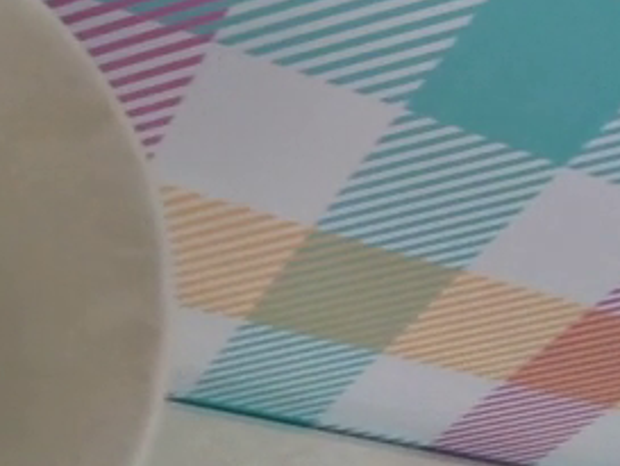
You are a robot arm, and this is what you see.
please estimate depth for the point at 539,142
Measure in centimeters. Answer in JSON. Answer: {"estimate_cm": 40}
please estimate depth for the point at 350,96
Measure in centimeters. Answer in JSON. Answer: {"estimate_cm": 37}
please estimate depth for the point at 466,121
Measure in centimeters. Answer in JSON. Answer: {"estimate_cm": 39}
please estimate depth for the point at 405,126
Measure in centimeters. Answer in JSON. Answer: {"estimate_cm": 39}
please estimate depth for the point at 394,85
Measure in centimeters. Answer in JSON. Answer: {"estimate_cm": 37}
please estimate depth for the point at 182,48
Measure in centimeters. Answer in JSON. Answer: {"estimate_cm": 35}
